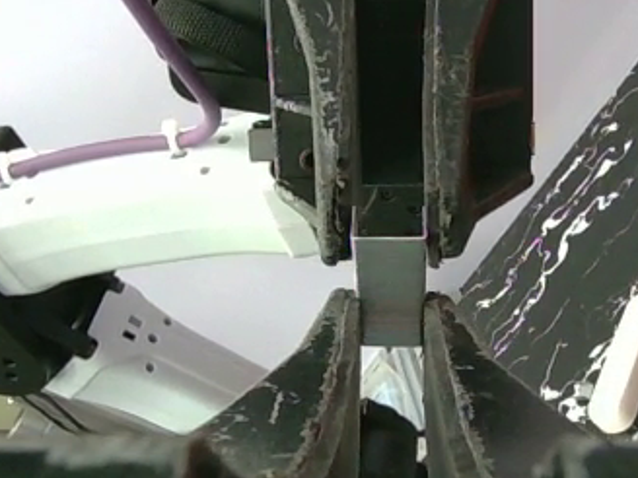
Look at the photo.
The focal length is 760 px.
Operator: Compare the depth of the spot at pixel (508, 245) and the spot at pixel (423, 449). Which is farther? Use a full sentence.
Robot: As for the spot at pixel (508, 245) and the spot at pixel (423, 449), the farther away is the spot at pixel (508, 245).
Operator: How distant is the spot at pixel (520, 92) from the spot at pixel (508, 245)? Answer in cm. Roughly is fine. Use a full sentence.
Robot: The segment joining the spot at pixel (508, 245) and the spot at pixel (520, 92) has a length of 60 centimetres.
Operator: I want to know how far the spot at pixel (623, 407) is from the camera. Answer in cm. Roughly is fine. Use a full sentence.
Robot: The camera sees the spot at pixel (623, 407) at a depth of 46 centimetres.
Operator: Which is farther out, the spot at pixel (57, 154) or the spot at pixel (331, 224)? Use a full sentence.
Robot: Of the two, the spot at pixel (57, 154) and the spot at pixel (331, 224), the farther is the spot at pixel (57, 154).
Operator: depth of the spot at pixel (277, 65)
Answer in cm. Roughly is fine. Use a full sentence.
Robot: In camera coordinates, the spot at pixel (277, 65) has a depth of 20 centimetres.
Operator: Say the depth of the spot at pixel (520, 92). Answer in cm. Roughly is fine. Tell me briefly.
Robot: The depth of the spot at pixel (520, 92) is 19 centimetres.
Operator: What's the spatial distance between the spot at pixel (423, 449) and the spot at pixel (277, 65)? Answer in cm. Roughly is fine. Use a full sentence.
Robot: Measured in 3D, the distance from the spot at pixel (423, 449) to the spot at pixel (277, 65) is 42 centimetres.
